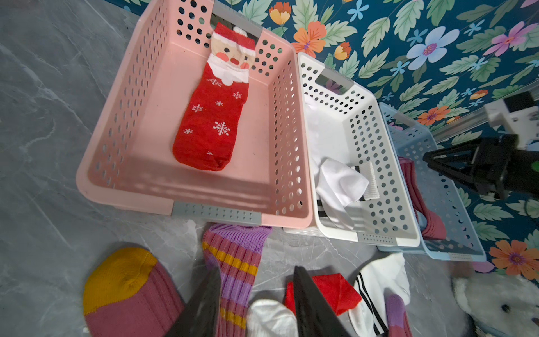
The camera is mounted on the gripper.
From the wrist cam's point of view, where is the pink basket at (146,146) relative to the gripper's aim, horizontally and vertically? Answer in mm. Left: 142 millimeters and up: 6 millimeters
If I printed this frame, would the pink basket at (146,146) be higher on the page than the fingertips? Yes
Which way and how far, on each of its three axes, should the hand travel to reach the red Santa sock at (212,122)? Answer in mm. Left: 71 millimeters, up: 20 millimeters and forward: 214 millimeters
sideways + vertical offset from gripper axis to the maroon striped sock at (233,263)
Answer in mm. Left: 33 millimeters and down: 109 millimeters
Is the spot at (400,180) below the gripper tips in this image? No
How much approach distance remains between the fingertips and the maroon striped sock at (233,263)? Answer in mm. 93 millimeters
